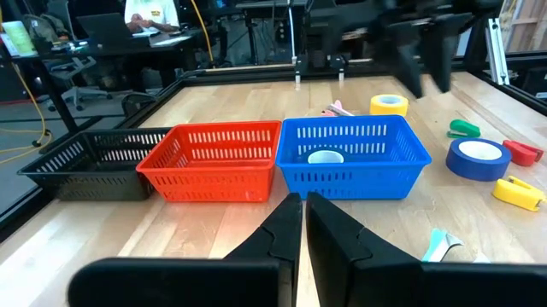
Would the gripper have to move left or right to meet the blue basket @ x=374, y=140? -> It's right for the blue basket @ x=374, y=140.
Between the blue tape roll @ x=485, y=169 and the red basket @ x=214, y=178, which sits closer to the tool tip? -> That's the red basket.
Fingertips to the black basket @ x=96, y=153, what's the distance? (Unit: centimetres) -> 42.6 cm away.
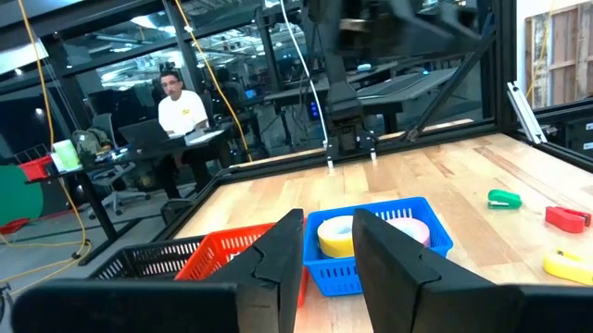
Would the gripper have to move left or right to meet the red basket @ x=225, y=243? -> It's left for the red basket @ x=225, y=243.
Between the black basket @ x=153, y=260 and the yellow roll @ x=334, y=230, which sits closer to the tool tip? -> That's the yellow roll.
Fingertips to the pink roll @ x=410, y=226, what's the distance? (Unit: centimetres) -> 26.3 cm away.
